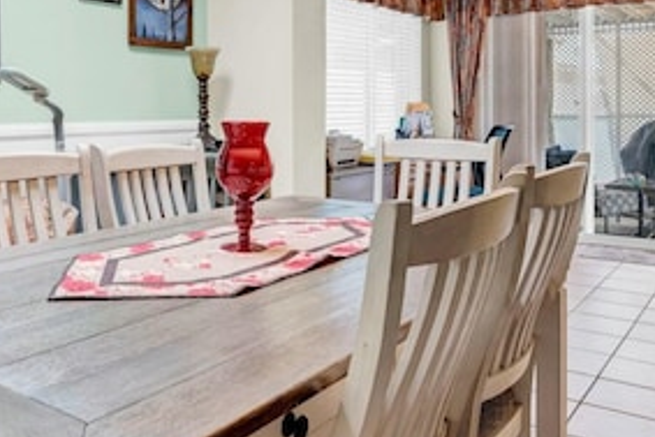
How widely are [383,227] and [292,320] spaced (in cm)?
44

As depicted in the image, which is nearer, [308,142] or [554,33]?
[308,142]

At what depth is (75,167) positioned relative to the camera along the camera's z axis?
1.97 m

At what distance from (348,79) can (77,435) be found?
5.02 metres

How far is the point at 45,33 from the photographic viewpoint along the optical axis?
9.80ft

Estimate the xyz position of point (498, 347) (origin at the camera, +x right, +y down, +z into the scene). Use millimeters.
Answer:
(309, 233, 1440)

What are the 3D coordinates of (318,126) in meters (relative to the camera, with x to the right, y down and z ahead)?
(-0.06, -0.50, 3.86)

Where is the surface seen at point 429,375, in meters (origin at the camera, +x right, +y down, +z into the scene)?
(0.13, 0.21, 1.05)

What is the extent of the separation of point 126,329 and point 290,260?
528 mm

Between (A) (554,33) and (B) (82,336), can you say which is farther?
(A) (554,33)

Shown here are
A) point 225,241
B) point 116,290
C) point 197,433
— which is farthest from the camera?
point 225,241

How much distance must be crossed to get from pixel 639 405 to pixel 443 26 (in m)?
4.33

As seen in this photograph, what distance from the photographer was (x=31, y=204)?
1.88 m

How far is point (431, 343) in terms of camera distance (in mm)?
1006

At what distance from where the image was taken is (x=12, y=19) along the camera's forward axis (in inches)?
112

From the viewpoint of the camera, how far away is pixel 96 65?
10.6 ft

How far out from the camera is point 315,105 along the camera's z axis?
382 centimetres

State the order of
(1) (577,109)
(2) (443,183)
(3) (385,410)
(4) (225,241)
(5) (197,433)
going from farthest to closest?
1. (1) (577,109)
2. (2) (443,183)
3. (4) (225,241)
4. (3) (385,410)
5. (5) (197,433)

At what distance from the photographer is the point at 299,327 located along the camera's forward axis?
46.4 inches

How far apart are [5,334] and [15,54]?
2152 mm

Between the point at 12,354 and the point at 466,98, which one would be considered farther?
the point at 466,98

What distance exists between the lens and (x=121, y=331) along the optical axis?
1118 mm

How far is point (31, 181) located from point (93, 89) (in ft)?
4.74
